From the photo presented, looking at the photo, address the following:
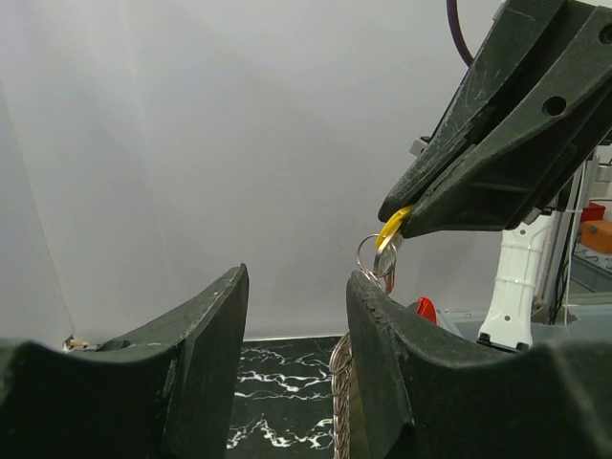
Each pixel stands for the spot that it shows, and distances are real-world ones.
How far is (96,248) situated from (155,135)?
0.890 ft

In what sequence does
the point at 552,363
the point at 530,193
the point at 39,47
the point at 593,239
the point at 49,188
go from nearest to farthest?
the point at 552,363, the point at 530,193, the point at 39,47, the point at 49,188, the point at 593,239

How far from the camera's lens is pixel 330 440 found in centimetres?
54.8

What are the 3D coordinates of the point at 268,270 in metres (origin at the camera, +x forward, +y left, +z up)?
(0.771, 0.063, -0.078)

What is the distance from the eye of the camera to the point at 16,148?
0.674 m

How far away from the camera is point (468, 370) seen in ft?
0.140

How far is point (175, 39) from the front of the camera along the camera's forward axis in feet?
1.984

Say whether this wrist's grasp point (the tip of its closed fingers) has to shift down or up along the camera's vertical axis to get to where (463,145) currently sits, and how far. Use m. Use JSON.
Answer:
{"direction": "up", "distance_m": 0.056}

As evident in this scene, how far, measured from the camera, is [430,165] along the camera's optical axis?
156 mm

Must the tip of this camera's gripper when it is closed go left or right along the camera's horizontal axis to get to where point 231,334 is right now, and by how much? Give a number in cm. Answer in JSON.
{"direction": "left", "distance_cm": 1.9}

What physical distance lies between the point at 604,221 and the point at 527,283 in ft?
8.747

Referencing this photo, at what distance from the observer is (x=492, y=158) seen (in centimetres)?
15.2

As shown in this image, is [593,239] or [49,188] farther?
[593,239]

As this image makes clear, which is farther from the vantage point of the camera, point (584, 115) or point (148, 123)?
point (148, 123)

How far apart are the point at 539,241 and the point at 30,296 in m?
0.869

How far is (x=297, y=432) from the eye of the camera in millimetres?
564

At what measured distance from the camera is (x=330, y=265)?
0.767 metres

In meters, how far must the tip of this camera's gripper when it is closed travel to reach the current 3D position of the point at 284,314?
0.683

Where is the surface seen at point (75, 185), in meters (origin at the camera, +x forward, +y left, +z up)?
(0.702, 0.423, 0.087)

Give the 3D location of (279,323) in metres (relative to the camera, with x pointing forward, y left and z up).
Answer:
(0.821, 0.042, -0.200)

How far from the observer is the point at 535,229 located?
1.630 ft

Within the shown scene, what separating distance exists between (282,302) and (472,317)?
0.415m

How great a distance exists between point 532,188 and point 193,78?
1.913ft

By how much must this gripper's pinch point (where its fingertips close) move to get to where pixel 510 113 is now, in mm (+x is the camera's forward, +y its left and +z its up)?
(22, -99, 74)

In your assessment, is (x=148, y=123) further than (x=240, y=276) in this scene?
Yes

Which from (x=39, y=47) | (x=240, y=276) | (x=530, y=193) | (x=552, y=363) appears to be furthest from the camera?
(x=39, y=47)

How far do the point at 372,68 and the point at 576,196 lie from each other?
458mm
